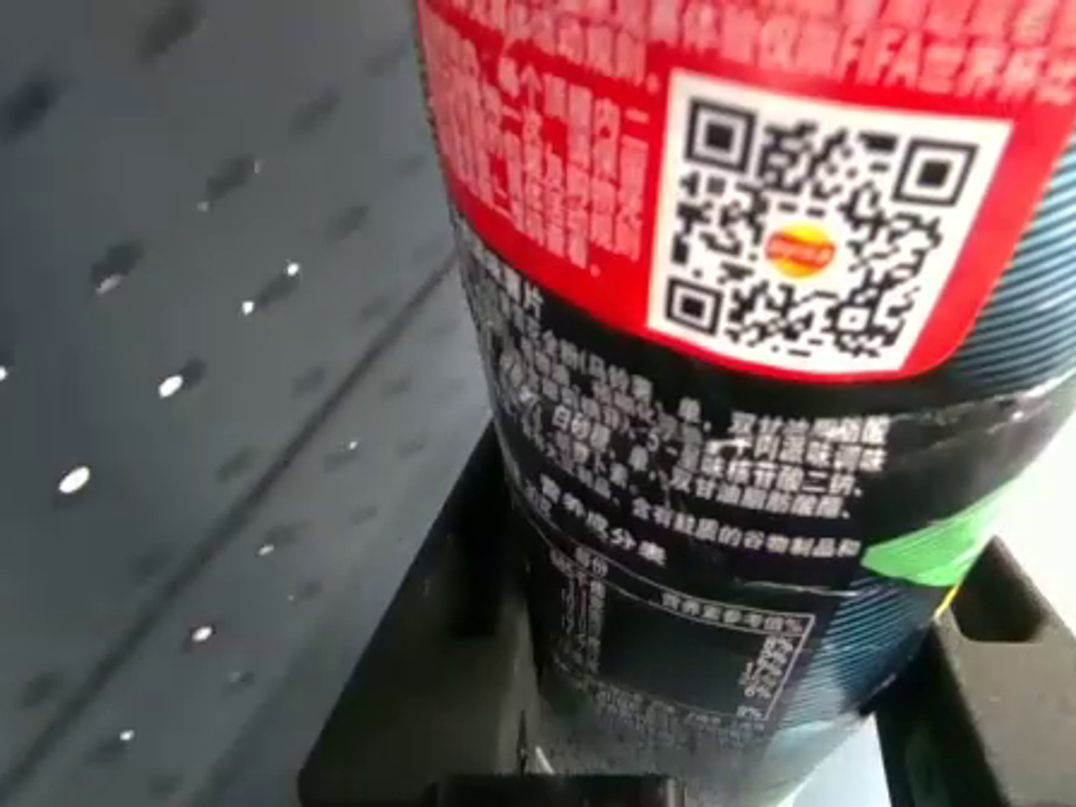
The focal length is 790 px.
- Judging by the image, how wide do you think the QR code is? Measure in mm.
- 16 millimetres
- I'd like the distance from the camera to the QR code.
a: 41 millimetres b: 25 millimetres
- a
